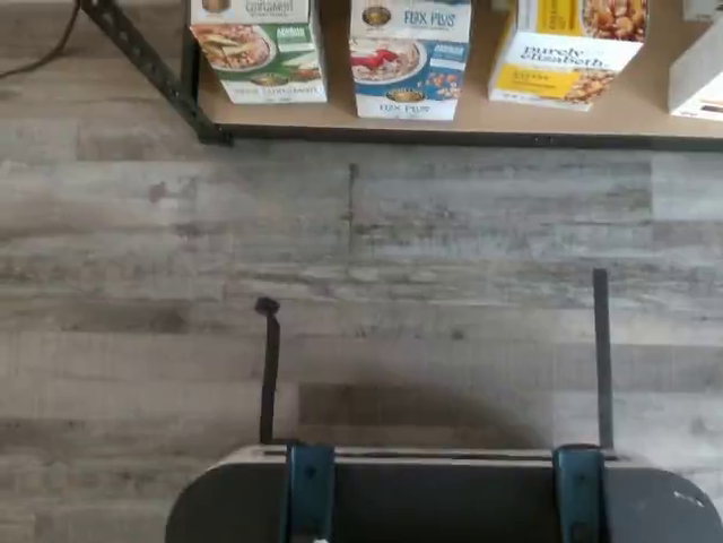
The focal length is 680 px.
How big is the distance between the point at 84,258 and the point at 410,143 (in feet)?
1.633

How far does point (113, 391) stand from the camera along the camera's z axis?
968 millimetres

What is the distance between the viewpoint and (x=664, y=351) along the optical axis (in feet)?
3.072

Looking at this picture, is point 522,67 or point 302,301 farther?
point 302,301

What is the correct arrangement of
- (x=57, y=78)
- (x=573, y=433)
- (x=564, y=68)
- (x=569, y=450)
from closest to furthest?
1. (x=569, y=450)
2. (x=564, y=68)
3. (x=573, y=433)
4. (x=57, y=78)

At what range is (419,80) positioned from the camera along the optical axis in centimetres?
78.4

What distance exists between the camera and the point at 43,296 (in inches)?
38.73

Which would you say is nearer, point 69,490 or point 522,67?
point 522,67

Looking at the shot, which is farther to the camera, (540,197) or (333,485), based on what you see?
(540,197)

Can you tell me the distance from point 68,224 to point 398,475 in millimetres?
653

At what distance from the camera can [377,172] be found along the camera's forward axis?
975 mm

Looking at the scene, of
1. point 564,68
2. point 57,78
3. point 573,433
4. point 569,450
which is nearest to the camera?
point 569,450

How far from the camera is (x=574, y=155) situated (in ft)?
3.173

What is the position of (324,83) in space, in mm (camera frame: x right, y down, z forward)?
(-58, -251, 855)

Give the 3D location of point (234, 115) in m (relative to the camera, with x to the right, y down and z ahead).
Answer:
(-0.182, -0.223, 0.908)

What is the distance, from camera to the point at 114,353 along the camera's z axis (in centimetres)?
97.2

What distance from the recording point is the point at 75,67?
3.322ft

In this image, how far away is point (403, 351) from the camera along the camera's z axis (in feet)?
3.123

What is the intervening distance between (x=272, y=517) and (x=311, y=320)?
0.389 metres

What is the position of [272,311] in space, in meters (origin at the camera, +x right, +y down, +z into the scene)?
(-0.140, 0.039, 0.966)

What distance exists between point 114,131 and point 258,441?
0.494 m

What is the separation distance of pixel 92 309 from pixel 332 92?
45.9cm

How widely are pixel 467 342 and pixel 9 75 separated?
2.554 ft
